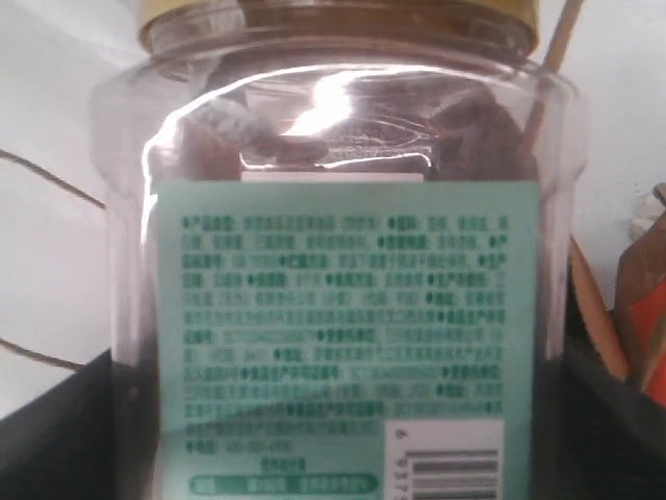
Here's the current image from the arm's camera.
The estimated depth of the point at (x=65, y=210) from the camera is 0.591m.
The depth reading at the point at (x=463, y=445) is 0.066m.
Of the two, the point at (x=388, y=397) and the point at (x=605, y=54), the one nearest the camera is the point at (x=388, y=397).
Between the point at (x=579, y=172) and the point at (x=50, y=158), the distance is 0.547m.
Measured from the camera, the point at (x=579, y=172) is 0.420m away.
